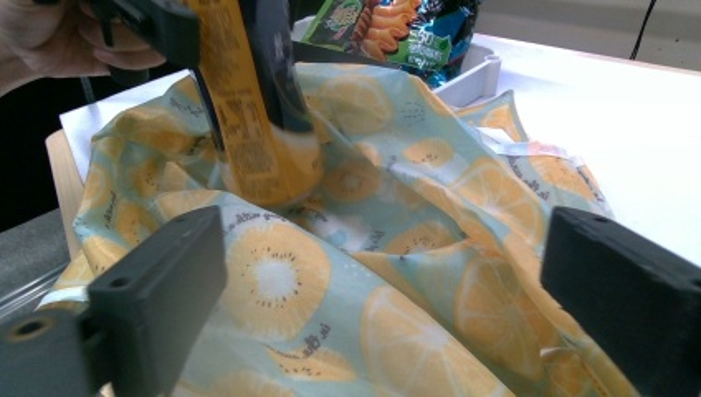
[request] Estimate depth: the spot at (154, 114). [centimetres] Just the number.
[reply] 19.7
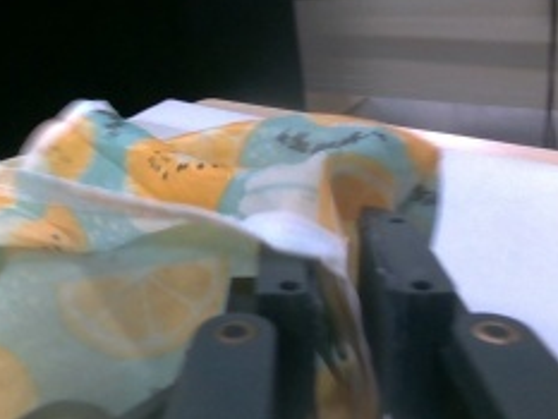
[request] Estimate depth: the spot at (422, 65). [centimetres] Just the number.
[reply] 162.0
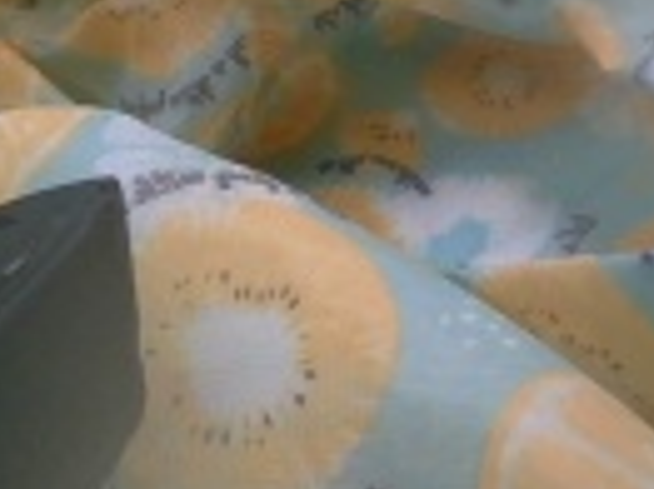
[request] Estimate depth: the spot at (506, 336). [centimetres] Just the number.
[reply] 10.9
